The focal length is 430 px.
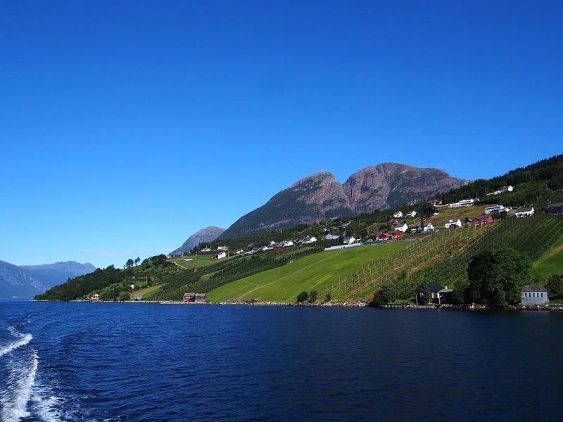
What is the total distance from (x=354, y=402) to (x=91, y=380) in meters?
26.8

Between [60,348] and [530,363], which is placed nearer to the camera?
[530,363]

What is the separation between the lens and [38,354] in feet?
193

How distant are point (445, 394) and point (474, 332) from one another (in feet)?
115

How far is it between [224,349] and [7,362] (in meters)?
26.5

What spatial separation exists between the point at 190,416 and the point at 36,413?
39.1 ft

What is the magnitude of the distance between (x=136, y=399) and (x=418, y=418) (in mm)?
22568

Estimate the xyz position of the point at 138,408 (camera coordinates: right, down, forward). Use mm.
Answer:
(-11097, 15350, 33656)

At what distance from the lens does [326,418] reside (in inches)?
1205

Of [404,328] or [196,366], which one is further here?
[404,328]

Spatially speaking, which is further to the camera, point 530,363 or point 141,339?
point 141,339

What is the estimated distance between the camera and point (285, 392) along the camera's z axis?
124 feet

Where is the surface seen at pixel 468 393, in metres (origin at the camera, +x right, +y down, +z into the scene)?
(15.45, 15.10, 35.91)

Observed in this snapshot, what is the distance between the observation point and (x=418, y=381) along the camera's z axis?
3984 cm

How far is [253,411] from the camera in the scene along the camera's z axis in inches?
1291

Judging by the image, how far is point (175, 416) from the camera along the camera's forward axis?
31719 millimetres

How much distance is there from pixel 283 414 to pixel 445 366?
861 inches

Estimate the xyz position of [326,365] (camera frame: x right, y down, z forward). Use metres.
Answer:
(4.97, 16.91, 47.56)

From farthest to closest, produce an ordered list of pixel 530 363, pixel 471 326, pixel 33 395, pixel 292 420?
pixel 471 326, pixel 530 363, pixel 33 395, pixel 292 420

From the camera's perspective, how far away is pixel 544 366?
43688mm

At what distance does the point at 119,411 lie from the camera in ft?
109

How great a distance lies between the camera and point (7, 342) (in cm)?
7025

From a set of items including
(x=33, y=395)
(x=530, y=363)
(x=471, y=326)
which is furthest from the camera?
(x=471, y=326)
